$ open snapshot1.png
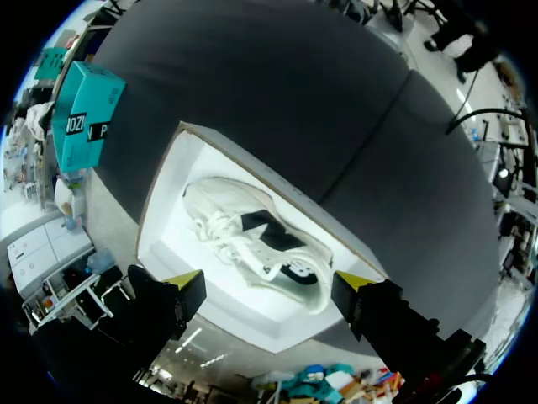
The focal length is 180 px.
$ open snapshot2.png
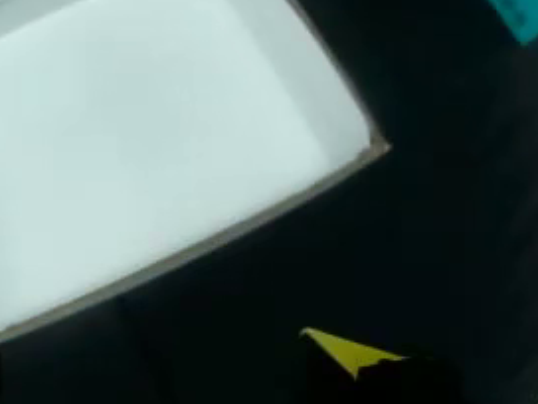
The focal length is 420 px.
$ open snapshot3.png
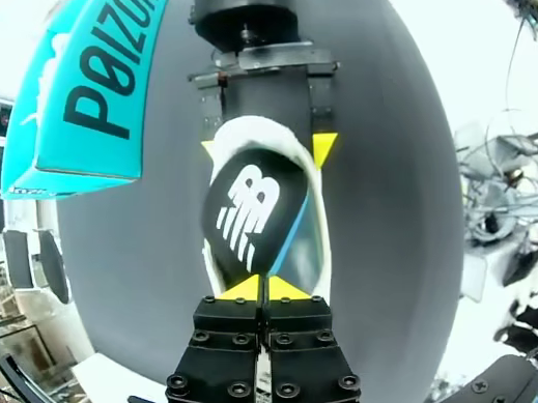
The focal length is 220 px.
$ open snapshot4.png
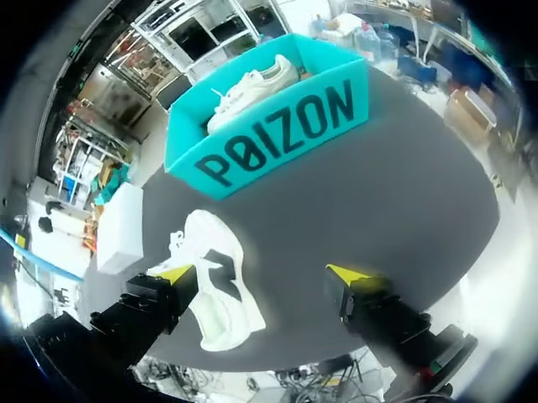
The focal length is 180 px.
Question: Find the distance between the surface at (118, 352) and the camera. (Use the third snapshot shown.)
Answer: 11.1 inches

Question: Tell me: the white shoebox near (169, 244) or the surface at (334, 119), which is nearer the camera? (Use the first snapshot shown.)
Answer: The surface at (334, 119)

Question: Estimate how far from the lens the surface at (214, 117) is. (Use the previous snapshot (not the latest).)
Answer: 7.1 inches

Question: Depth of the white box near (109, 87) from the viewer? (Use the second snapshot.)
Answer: 14.3 inches

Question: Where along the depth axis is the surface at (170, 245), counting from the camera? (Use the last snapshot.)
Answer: 17.3 inches

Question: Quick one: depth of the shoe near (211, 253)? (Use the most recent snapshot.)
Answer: 11.9 inches

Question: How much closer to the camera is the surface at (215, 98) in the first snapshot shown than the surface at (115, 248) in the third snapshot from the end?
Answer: 2.6 inches

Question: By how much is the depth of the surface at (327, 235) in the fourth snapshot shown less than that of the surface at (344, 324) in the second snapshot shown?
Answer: 3.4 inches

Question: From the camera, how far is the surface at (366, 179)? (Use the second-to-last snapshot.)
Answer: 8.2 inches

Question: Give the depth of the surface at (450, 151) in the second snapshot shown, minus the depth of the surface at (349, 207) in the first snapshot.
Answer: 5.5 inches

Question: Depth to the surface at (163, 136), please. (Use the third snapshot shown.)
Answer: 9.8 inches

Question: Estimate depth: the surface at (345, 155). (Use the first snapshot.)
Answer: 10.6 inches

